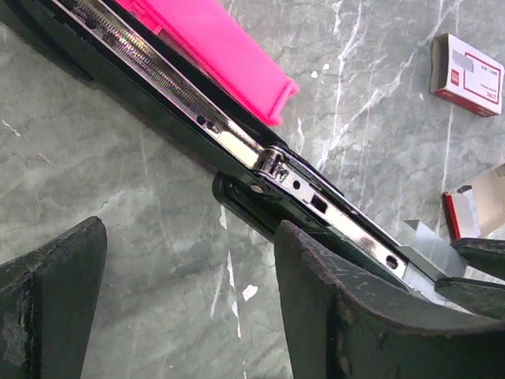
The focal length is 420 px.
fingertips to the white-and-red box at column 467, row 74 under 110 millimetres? No.
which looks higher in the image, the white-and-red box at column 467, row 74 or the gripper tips The white-and-red box at column 467, row 74.
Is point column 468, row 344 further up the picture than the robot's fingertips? No.
